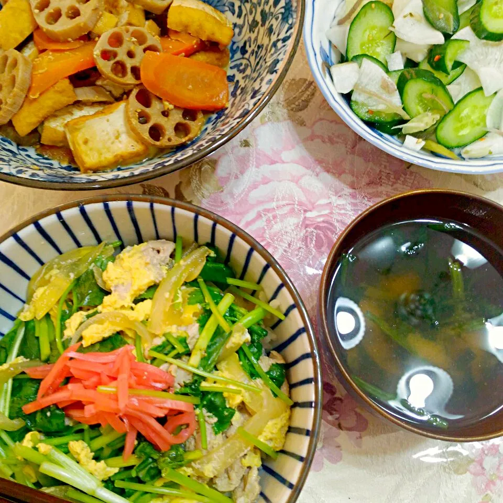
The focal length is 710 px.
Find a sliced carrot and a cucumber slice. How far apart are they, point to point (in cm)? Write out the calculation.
Sliced carrot: at (185, 81), depth: about 32.9 cm
Cucumber slice: at (465, 120), depth: about 34.7 cm
Offset across the image: about 13.6 cm
Depth offset = 34.7 - 32.9 = 1.8 cm
Straight-line distance = sqrt(offset across the image^2 + depth offset^2) = sqrt(13.6^2 + 1.8^2) = 13.7 cm
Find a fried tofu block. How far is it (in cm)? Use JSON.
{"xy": [104, 140], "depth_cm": 32.0}
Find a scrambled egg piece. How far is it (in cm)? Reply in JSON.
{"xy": [135, 272], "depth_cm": 30.8}
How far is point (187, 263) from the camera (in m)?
0.31
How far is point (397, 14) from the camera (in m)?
0.36
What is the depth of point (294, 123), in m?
0.37
